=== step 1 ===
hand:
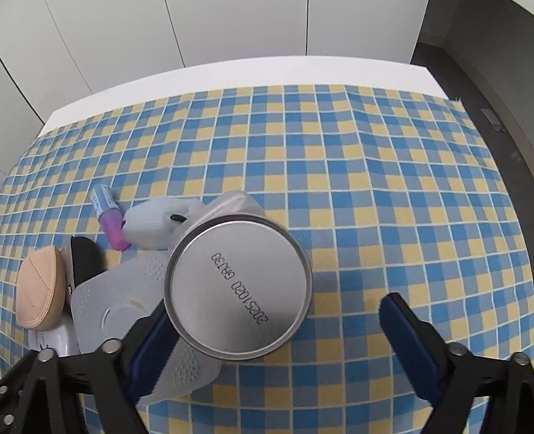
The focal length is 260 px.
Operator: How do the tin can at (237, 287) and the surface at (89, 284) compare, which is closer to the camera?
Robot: tin can at (237, 287)
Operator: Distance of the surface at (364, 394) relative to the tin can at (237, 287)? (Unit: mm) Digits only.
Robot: 101
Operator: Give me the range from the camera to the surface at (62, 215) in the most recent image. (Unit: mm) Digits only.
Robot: 185
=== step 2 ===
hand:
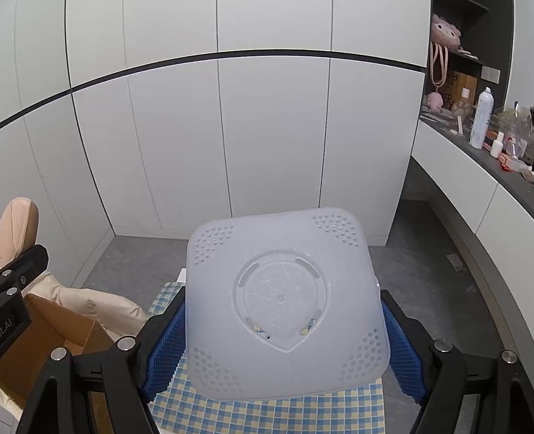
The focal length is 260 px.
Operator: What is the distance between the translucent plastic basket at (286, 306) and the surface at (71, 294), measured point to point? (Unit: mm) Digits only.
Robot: 801
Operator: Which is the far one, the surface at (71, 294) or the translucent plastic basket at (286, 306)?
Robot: surface at (71, 294)
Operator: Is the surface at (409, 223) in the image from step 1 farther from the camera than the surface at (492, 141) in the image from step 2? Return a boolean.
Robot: False
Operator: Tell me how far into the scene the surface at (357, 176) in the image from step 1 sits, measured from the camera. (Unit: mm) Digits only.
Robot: 177
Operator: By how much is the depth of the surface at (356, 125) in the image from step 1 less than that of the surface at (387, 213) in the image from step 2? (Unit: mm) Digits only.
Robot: 1137
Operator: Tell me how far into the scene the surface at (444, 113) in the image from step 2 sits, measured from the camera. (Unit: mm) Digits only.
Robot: 1099
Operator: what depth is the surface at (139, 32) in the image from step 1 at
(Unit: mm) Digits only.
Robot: 685
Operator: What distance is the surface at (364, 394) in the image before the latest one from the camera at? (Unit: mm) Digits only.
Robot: 113
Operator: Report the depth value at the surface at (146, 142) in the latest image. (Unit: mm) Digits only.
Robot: 1210
